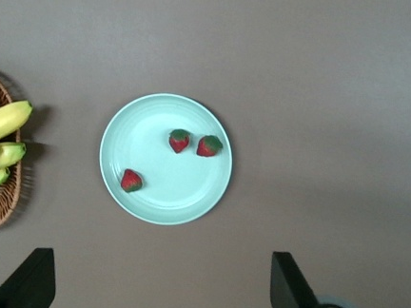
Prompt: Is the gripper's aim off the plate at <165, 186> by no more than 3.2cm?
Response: No.

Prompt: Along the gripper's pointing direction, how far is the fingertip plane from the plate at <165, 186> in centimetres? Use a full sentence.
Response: Ignoring sideways offset, the plate at <165, 186> is ahead of the fingertips along the tool axis by 40.5cm.

